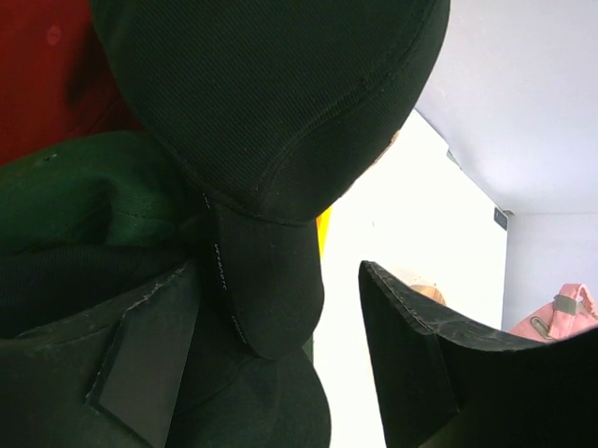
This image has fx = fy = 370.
Question: If the arm swaps the places of the red hat located at column 37, row 75 and the black hat located at column 271, row 112, which way does the red hat located at column 37, row 75 travel in the image, right or left?
Answer: right

Question: If the green hat located at column 75, row 187 and the black hat located at column 271, row 112 swapped places, would the green hat located at column 75, row 187 end up farther left in the picture?
Answer: no

